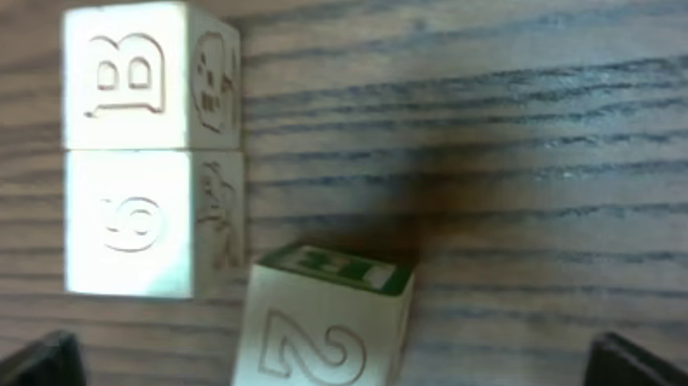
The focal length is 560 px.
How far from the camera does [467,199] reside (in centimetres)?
12.9

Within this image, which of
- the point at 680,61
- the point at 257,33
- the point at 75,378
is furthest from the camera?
the point at 257,33

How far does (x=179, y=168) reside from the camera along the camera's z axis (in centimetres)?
11.4

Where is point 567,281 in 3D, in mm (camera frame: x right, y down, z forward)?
(49, 19, 125)

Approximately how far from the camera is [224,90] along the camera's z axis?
128 mm

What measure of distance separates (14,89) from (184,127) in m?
0.076

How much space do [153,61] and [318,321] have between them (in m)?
0.062

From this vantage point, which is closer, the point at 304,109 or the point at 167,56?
the point at 167,56

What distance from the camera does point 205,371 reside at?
0.480 ft

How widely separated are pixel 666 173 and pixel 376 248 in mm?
64

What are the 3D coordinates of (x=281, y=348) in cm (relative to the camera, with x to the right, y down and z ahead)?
(-1.2, 3.0, 11.2)

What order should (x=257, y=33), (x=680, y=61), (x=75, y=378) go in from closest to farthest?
(x=75, y=378) < (x=680, y=61) < (x=257, y=33)

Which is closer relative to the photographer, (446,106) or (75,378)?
(75,378)

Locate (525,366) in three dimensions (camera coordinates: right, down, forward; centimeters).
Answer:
(4.0, 3.8, 12.8)

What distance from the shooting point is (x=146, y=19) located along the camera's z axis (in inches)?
4.42

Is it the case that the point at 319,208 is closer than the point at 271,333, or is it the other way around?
the point at 271,333

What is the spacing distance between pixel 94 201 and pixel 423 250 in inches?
2.89

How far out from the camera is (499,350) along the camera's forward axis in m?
0.129

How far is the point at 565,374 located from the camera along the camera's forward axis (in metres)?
0.127

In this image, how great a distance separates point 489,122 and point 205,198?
0.213 feet

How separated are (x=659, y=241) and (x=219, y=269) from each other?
0.095 meters

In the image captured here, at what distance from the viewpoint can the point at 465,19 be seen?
12.6 centimetres

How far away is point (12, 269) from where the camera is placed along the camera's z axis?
6.22 inches
